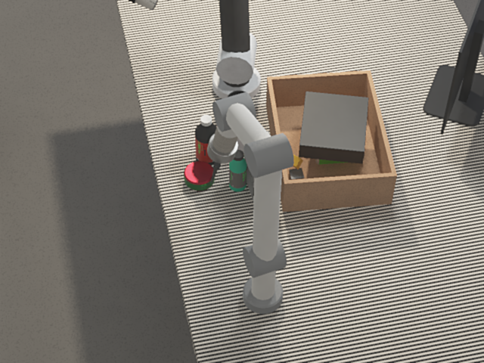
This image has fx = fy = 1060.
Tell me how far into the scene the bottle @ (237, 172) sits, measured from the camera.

approx. 2.86 m

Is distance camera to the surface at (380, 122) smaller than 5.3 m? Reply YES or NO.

YES

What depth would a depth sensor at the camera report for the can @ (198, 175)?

approx. 2.91 m

